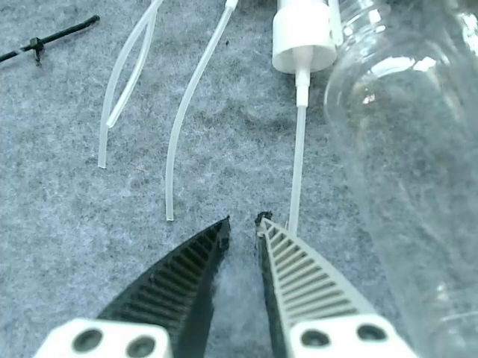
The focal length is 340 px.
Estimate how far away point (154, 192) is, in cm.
14.7
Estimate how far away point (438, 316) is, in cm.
11.9
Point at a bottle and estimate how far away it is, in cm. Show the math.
Pixel: (427, 219)
Edge pixels: (401, 16), (401, 309)
Span in the image = 309 − 16 = 293 px
True span ≈ 10.9 cm
Depth = focal length × true span / span in the image = 340 × 10.9 / 293 = 12.6 cm
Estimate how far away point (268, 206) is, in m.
0.135
